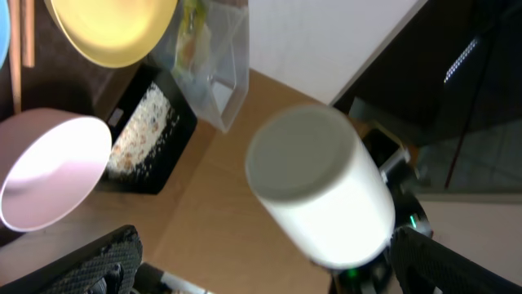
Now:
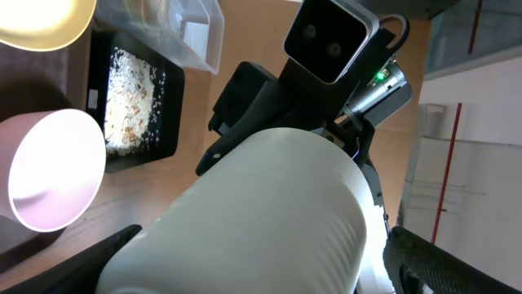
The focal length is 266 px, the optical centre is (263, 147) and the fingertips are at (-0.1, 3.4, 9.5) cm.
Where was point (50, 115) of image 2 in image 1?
[78, 117]
